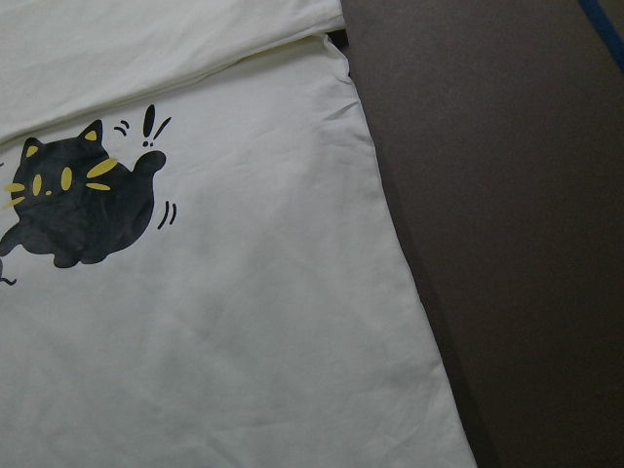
From the lens, point (184, 251) is about 32 centimeters away.
The nearer to the camera, of point (213, 169) and point (473, 213), is point (473, 213).
Measured from the camera, the closer of point (325, 111) and point (74, 125) is point (325, 111).
Relative to the camera, point (446, 15) sits at a depth of 31 centimeters.
From the lens, point (213, 95) is about 35 centimeters away.
The Euclidean distance from point (213, 169) to point (473, 213) measures 18 centimeters.
Point (184, 251) and point (446, 15) sit about 25 centimeters from each other.
The distance of point (325, 111) from point (213, 95) is about 9 centimeters.
